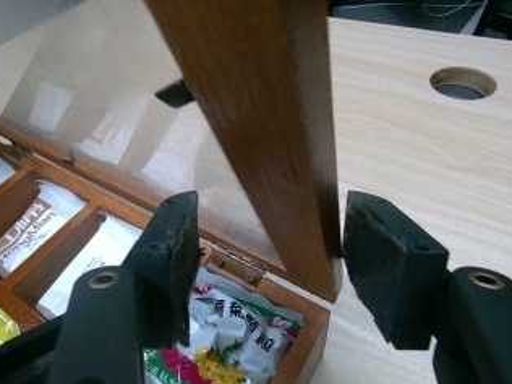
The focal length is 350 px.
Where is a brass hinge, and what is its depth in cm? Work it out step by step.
Position in the image: (230, 264)
Edge pixels: (207, 253), (261, 280)
Apparent span = sqrt((261 - 207)^2 + (280 - 253)^2) = 60 px
Physical span ≈ 2.7 cm
Distance from the camera = focal length * physical span / apparent span = 350 * 2.7 / 60 = 15.8 cm
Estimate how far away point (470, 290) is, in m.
0.06
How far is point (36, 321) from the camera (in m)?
0.15
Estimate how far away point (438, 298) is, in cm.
6.6
